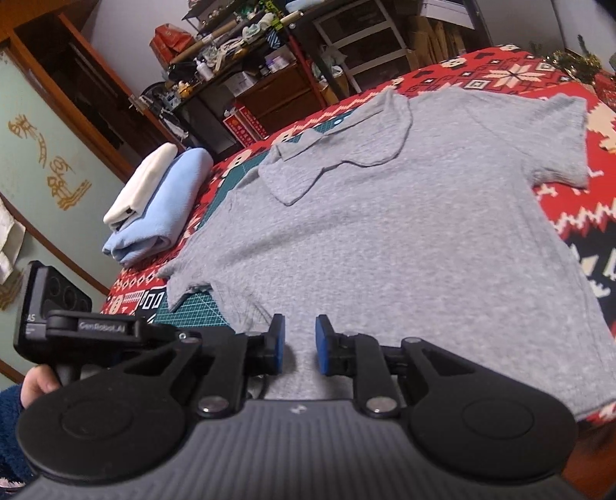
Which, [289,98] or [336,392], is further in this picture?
[289,98]

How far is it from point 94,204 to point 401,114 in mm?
1756

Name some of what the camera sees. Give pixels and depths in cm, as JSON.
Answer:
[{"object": "folded blue garment", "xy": [161, 204], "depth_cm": 51.4}, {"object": "folded white garment", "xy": [142, 184], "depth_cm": 51.6}]

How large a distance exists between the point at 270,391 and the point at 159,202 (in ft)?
1.54

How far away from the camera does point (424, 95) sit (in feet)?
1.08

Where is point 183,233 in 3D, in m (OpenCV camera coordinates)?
(-0.241, -0.033, 0.519)

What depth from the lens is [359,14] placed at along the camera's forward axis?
4.339 feet

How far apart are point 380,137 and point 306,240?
0.17m

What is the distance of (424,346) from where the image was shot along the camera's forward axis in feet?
0.28

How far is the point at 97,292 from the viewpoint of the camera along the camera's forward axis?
1.28 metres

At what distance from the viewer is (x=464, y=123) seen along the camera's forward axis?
26.3cm

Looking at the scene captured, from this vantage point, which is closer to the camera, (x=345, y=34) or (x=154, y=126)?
(x=345, y=34)

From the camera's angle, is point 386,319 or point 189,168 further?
point 189,168

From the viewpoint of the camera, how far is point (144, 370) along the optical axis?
0.224ft

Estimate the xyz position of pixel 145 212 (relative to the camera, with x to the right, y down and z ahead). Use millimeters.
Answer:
(-327, -77, 511)

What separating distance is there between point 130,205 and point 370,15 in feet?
5.83

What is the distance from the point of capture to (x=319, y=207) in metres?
0.31

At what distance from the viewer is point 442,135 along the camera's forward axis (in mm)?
273
